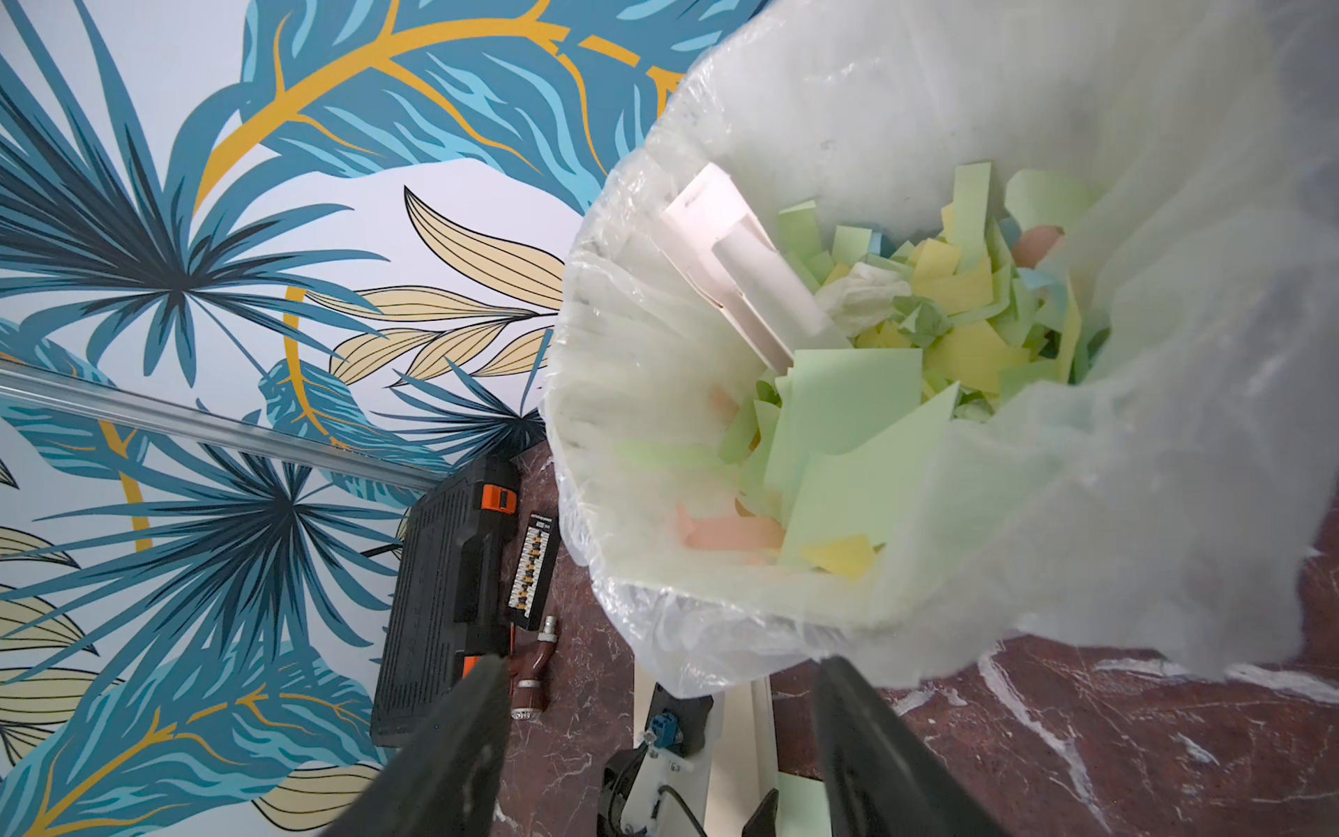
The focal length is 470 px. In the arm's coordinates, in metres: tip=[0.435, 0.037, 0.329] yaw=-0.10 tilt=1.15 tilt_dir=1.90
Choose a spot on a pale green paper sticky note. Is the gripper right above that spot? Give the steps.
Pale green paper sticky note: pixel (1048, 199)
Where the gripper would land: (997, 694)
Gap right in the image ~ 0.095 m
Gap up in the image ~ 0.120 m
Image right, in the arm's axes = (cos(yaw), sin(yaw)) = (cos(-0.10), sin(-0.10)) = (0.995, -0.100)
Image up, in the arm's axes = (-sin(yaw), cos(yaw)) = (0.100, 0.995)
Move = gap right * image right + gap up * image up = 0.095 * (0.995, -0.100) + 0.120 * (0.100, 0.995) = (0.107, 0.110) m
New position = tip + move = (0.435, 0.037) + (0.107, 0.110) = (0.542, 0.147) m
Length of the move = sqrt(0.107**2 + 0.110**2) = 0.153 m
Lined up (within 0.02 m)? 0.153 >= 0.02, so no
